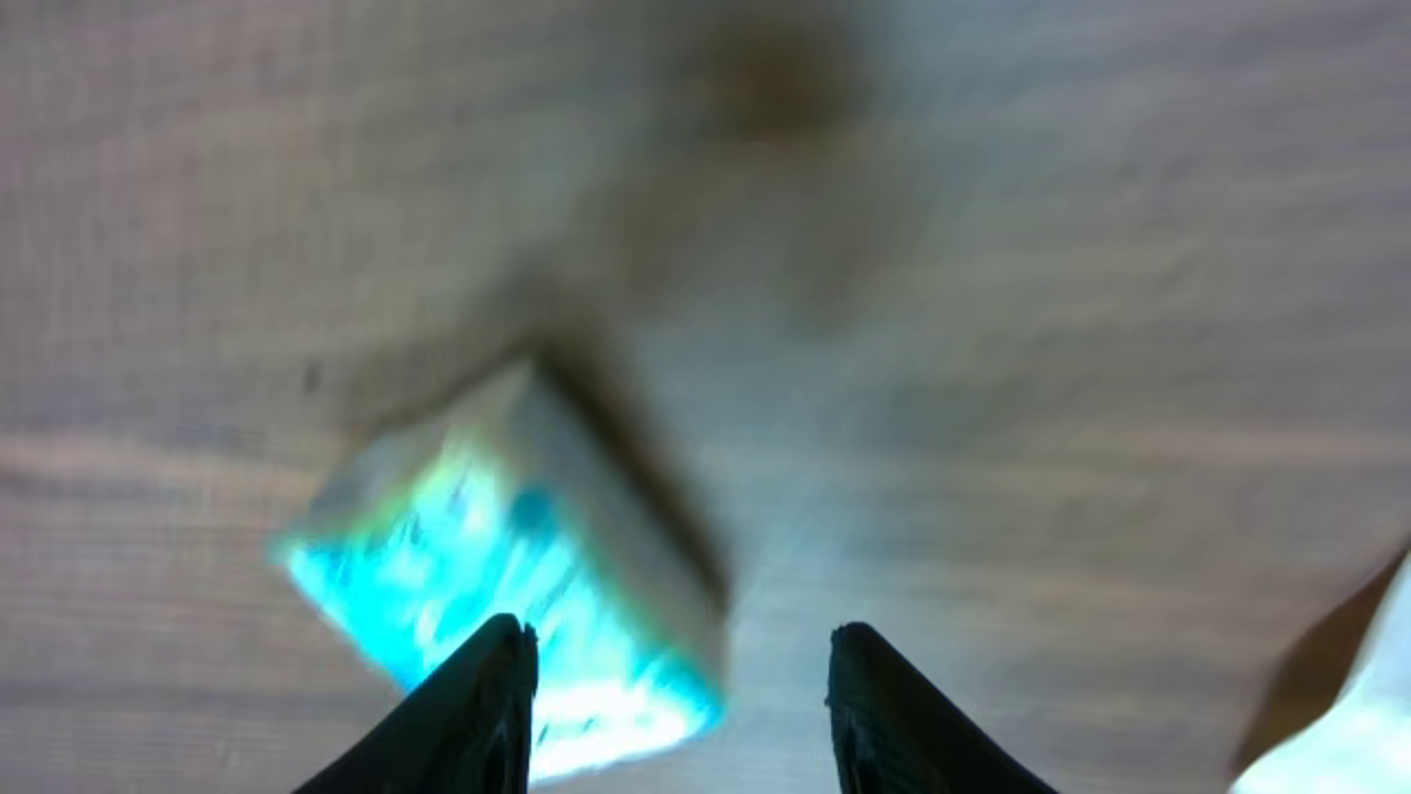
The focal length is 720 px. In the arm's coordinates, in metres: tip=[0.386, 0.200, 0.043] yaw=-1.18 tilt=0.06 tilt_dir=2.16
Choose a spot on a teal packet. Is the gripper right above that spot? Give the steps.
Teal packet: pixel (477, 521)
Spot straight below the gripper: (715, 469)
Error right in the picture: about -0.035 m
Error up in the picture: about 0.008 m (measured parallel to the ground, though from here the point appears below the landing spot)
Picture right, in the arm's axes = (cos(yaw), sin(yaw)) = (cos(-1.18), sin(-1.18)) = (0.381, -0.925)
Picture up, in the arm's axes = (-sin(yaw), cos(yaw)) = (0.925, 0.381)
Move = error right * picture right + error up * picture up = -0.035 * (0.381, -0.925) + 0.008 * (0.925, 0.381) = (-0.006, 0.035) m
Target = tip + move = (0.386, 0.200) + (-0.006, 0.035) = (0.380, 0.235) m
Distance to move = sqrt((-0.006)^2 + 0.035^2) = 0.036 m
Lined up (within 0.02 m)? 0.036 >= 0.02, so no
